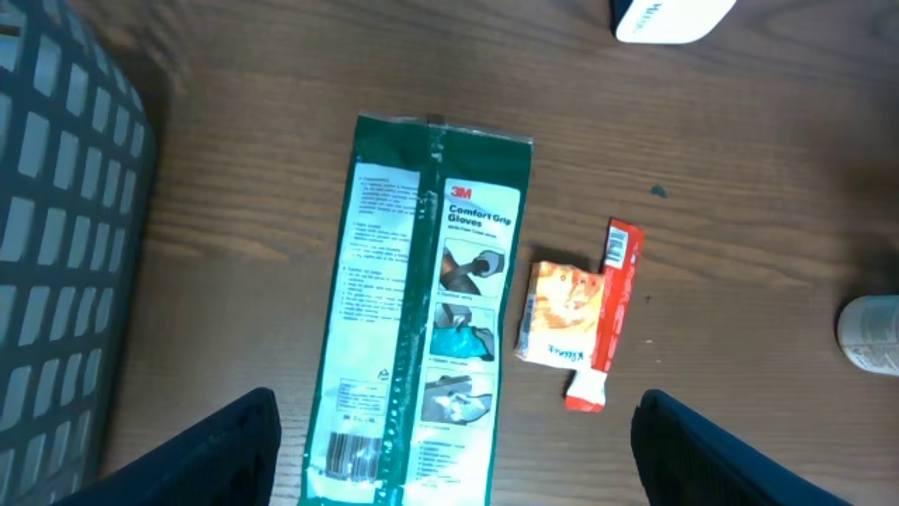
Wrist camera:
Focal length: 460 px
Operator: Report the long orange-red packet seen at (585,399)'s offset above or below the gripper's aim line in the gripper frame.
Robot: down: 186mm
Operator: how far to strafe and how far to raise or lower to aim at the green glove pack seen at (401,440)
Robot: left: 36mm; down: 189mm
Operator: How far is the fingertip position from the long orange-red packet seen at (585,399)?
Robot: about 291mm
